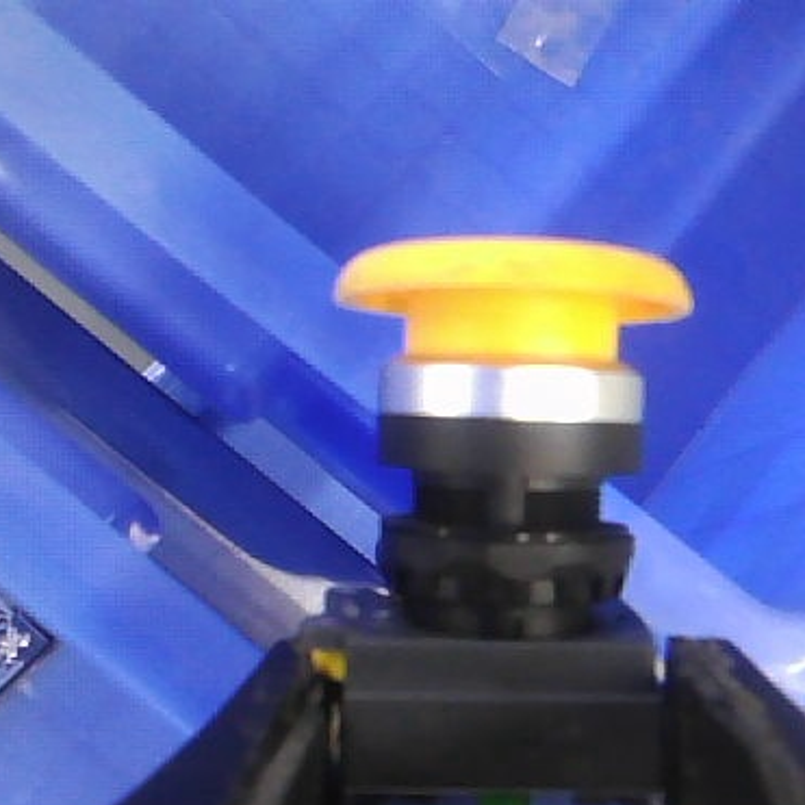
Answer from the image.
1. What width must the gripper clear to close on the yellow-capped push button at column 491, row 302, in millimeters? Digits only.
13
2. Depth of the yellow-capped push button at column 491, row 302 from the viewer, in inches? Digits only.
4.3
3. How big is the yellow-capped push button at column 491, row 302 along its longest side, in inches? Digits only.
1.5
